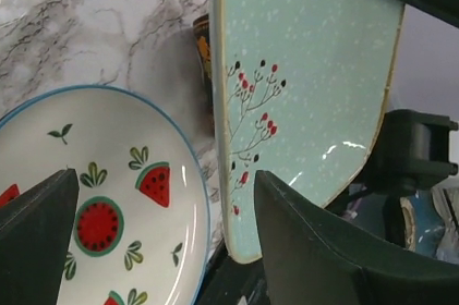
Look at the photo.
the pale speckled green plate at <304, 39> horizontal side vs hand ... Right
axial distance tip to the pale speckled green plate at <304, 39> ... 80 millimeters
